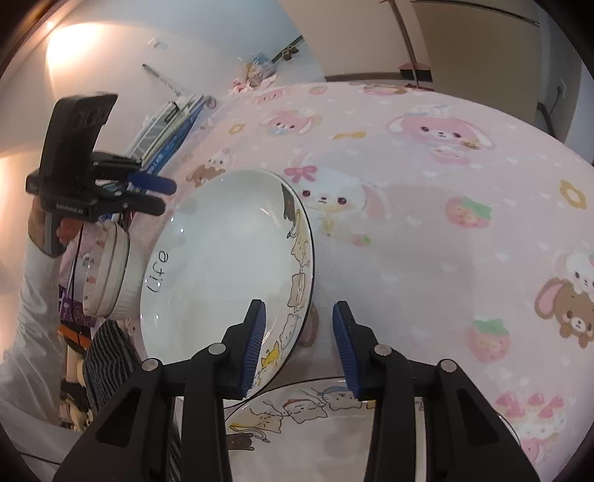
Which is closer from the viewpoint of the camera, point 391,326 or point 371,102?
point 391,326

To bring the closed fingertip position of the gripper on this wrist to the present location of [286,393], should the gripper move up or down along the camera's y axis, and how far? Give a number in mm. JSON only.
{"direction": "down", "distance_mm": 44}

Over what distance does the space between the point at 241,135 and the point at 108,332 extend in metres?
0.358

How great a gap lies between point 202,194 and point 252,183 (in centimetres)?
6.8

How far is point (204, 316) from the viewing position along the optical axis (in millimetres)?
192

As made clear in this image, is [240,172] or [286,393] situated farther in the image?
[240,172]

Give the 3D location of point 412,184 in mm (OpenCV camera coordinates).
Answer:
(85, -47, 148)

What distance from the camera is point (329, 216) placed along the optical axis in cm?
17.1

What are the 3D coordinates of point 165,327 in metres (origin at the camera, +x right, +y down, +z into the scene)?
(-0.135, 0.083, 0.198)

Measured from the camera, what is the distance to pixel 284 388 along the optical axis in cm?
10.5

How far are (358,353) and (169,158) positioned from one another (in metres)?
0.513

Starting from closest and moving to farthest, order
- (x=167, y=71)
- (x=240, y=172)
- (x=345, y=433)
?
(x=345, y=433), (x=240, y=172), (x=167, y=71)

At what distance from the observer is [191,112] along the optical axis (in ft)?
1.264

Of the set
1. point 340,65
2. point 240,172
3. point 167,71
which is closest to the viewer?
point 240,172

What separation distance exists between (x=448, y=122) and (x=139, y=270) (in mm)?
349

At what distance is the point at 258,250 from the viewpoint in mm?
185

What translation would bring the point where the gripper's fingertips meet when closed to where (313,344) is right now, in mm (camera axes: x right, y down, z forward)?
(10, 27, 12)

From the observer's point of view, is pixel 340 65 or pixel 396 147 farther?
pixel 340 65

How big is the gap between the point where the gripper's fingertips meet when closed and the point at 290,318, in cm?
1.4

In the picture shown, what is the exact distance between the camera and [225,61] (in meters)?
1.869

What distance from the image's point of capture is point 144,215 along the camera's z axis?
371mm

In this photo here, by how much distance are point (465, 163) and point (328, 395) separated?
185 mm

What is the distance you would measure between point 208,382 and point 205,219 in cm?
19.1

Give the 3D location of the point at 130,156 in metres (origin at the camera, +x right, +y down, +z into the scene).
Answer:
(-0.397, -0.219, 0.406)

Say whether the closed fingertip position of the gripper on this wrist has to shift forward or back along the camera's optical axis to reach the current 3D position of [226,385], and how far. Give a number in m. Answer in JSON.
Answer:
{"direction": "back", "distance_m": 0.065}

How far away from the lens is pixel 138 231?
361 mm

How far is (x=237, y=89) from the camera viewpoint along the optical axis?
6.686ft
